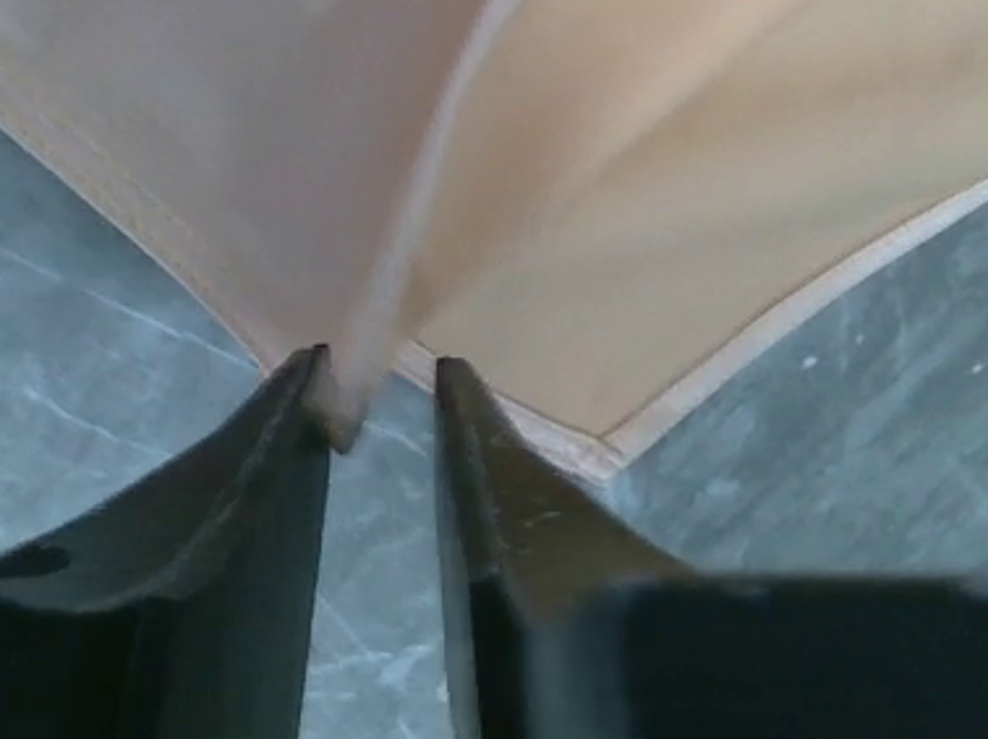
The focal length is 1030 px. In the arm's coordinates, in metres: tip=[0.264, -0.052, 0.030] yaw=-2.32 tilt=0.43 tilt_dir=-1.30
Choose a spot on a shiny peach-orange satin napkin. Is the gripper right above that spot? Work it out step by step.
Shiny peach-orange satin napkin: pixel (534, 3)
Going straight down, the gripper lands at: (353, 294)
Offset right in the image ≈ 0.029 m
Offset up in the image ≈ 0.047 m
Image right, in the arm's axes = (cos(yaw), sin(yaw)) = (cos(-2.32), sin(-2.32)) = (-0.681, -0.732)
Image up, in the arm's axes = (-sin(yaw), cos(yaw)) = (0.732, -0.681)
Move = offset right · image right + offset up · image up = 0.029 · (-0.681, -0.732) + 0.047 · (0.732, -0.681) = (0.015, -0.053) m
Target = tip + move = (0.264, -0.052) + (0.015, -0.053) = (0.279, -0.105) m
Length of the move = √(0.015² + (-0.053)²) = 0.055 m
Lined up (within 0.02 m)? 0.055 ≥ 0.02, so no
